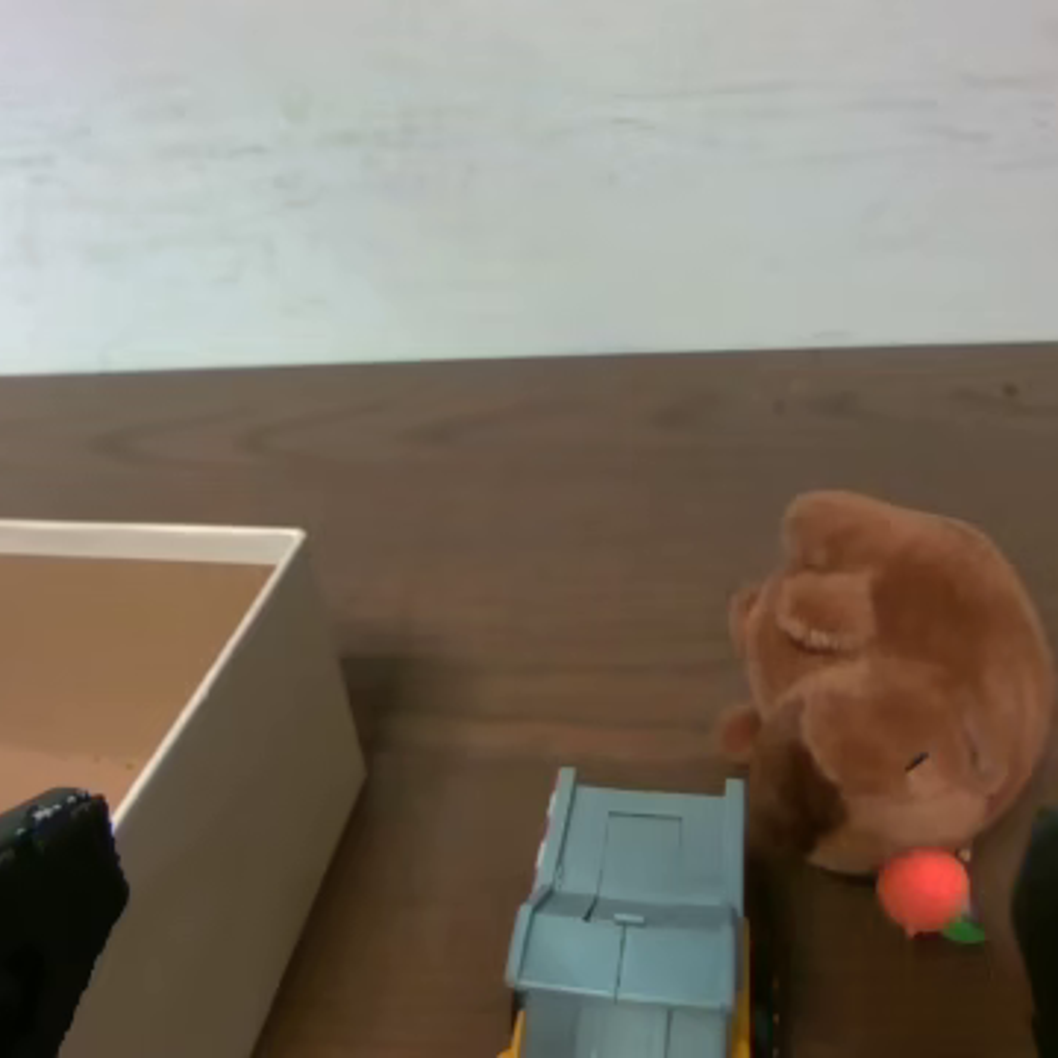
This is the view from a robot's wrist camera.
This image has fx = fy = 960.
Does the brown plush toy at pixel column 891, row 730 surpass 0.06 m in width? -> yes
